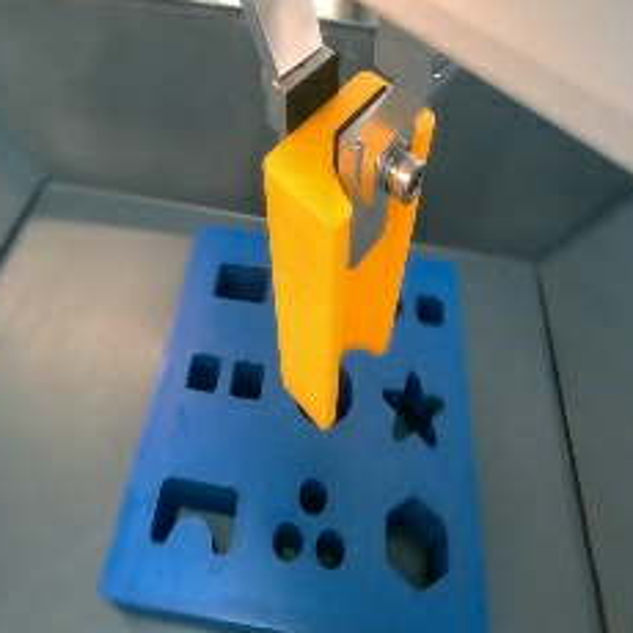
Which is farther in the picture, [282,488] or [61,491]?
[61,491]

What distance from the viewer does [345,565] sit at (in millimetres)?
262

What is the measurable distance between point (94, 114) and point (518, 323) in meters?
0.440

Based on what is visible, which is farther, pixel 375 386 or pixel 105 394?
pixel 105 394

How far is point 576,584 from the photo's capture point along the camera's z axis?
31.3cm

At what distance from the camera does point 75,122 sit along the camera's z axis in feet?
1.381

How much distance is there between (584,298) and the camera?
37.9 centimetres

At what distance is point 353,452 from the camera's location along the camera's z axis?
0.294 m

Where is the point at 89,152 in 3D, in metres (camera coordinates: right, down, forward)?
(-0.237, -0.128, 0.438)

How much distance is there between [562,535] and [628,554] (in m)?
0.041

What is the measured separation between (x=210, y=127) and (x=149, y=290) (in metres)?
0.131

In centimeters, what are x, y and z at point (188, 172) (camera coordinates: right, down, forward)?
(-13.2, -11.2, 43.9)

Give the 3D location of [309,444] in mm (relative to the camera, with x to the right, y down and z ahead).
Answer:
(-5, 66, 295)

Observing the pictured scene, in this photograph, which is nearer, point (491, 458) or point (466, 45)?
point (466, 45)

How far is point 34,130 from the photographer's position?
16.98 inches

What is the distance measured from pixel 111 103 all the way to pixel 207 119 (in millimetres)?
94

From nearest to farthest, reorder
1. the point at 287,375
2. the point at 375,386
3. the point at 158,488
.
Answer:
1. the point at 287,375
2. the point at 158,488
3. the point at 375,386

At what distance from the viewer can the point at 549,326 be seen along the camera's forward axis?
16.02 inches

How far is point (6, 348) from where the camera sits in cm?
37.0

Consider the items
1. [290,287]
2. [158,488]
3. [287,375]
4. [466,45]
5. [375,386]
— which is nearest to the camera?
[466,45]

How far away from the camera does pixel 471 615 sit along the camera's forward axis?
0.254 m

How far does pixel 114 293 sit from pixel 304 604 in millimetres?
279

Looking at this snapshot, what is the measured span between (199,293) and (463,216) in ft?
0.860
